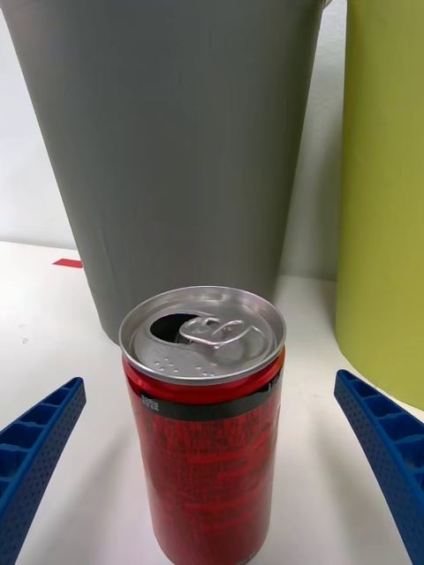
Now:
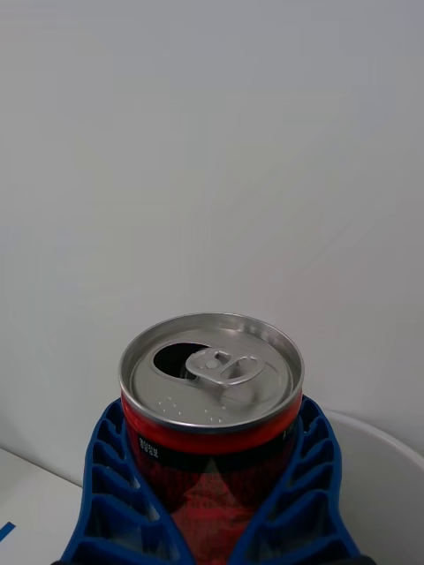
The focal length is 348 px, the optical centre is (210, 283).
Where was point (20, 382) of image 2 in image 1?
out of view
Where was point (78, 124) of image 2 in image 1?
out of view
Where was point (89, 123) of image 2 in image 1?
out of view
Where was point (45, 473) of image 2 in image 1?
out of view
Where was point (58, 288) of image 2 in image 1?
out of view
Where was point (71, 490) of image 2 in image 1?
out of view
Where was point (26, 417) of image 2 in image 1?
out of view
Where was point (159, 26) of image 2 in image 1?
out of view
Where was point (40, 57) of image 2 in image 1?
out of view
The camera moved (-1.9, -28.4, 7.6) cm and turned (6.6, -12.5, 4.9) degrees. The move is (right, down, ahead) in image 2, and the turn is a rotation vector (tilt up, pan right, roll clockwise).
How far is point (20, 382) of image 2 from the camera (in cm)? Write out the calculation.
Match in image 1: out of view, so can't triangulate
Estimated depth: about 46.6 cm
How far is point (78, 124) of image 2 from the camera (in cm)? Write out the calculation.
Match in image 1: out of view, so can't triangulate
Estimated depth: about 25.3 cm
